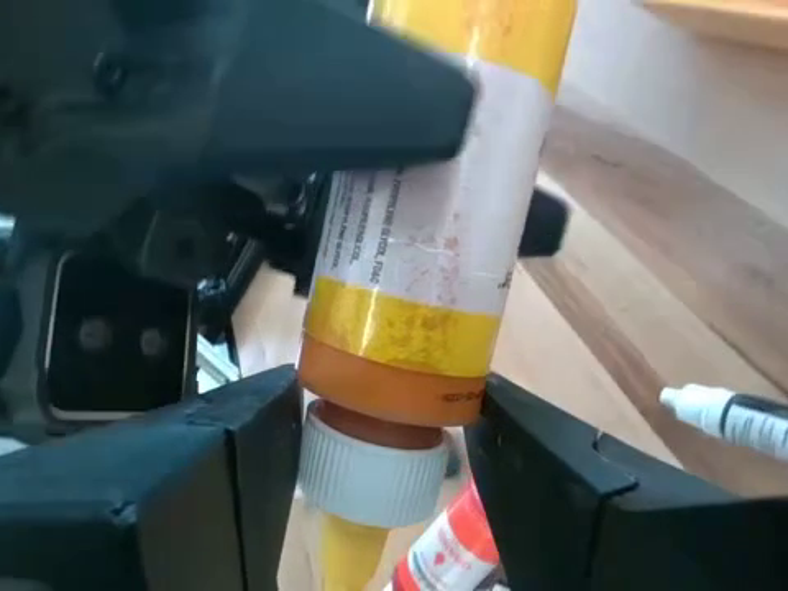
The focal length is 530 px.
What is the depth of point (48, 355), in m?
0.130
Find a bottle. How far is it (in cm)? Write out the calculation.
Pixel: (778, 429)
Edge pixels: (733, 441), (747, 394)
Size in the image = sqrt((747 - 733)^2 + (441 - 394)^2) = 49 px
Real size: about 1.7 cm
Depth = focal length * real size / size in the image = 530 * 1.7 / 49 = 18.4 cm
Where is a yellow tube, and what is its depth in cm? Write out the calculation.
Pixel: (352, 540)
Edge pixels: (321, 550), (376, 565)
Size in the image = sqrt((376 - 321)^2 + (565 - 550)^2) = 57 px
Real size: about 1.1 cm
Depth = focal length * real size / size in the image = 530 * 1.1 / 57 = 10.2 cm
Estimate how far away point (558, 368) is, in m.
0.263
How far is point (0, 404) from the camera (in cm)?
13.0
